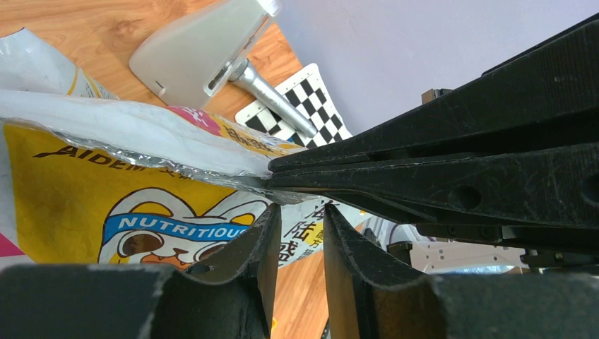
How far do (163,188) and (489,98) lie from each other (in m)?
0.140

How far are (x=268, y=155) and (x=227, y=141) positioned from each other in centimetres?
2.4

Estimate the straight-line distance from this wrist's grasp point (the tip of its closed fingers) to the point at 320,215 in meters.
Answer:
0.102

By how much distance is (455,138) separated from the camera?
99 millimetres

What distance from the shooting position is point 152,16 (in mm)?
443

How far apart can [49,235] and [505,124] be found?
0.562ft

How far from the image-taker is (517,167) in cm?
8.6

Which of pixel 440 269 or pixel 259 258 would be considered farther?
pixel 440 269

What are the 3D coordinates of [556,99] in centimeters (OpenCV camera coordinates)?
(6.7, -1.9, 8.0)

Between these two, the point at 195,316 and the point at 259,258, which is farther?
the point at 259,258

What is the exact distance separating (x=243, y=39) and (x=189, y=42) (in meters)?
0.065

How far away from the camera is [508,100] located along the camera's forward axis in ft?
0.291

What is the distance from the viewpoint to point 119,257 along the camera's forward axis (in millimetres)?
169

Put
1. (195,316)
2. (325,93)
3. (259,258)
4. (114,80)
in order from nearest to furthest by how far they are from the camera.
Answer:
(195,316)
(259,258)
(114,80)
(325,93)

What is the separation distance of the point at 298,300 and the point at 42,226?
44.0 cm

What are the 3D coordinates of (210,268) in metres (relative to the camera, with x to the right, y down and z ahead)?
(-0.022, 0.023, 0.072)

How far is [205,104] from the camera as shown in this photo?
41.5 cm

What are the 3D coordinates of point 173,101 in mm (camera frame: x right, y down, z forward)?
(-179, -97, 413)

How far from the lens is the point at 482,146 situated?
102 millimetres

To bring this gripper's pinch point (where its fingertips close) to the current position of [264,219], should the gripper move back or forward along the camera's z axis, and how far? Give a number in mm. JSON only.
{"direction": "back", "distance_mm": 34}

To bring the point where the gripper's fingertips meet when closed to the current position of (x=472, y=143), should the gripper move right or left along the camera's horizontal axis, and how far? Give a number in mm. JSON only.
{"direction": "right", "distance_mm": 57}

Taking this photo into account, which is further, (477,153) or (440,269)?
(440,269)

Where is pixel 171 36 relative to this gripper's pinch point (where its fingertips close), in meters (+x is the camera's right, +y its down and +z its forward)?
(-0.155, -0.177, 0.205)

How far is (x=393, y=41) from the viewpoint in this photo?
2.211 feet

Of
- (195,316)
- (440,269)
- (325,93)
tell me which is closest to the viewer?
(195,316)

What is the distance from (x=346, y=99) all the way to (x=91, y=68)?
570 mm

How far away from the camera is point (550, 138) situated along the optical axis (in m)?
0.090
